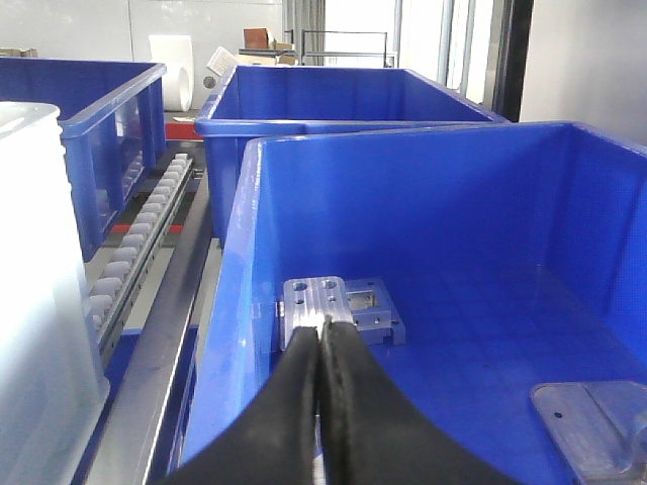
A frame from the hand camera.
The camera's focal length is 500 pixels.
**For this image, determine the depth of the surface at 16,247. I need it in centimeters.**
26.9 cm

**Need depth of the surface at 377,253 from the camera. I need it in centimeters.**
55.5 cm

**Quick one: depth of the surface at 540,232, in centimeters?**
56.5 cm

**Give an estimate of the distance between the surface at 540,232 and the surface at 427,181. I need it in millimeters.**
147 mm

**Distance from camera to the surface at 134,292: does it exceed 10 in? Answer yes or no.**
yes

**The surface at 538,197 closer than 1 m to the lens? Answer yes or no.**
yes

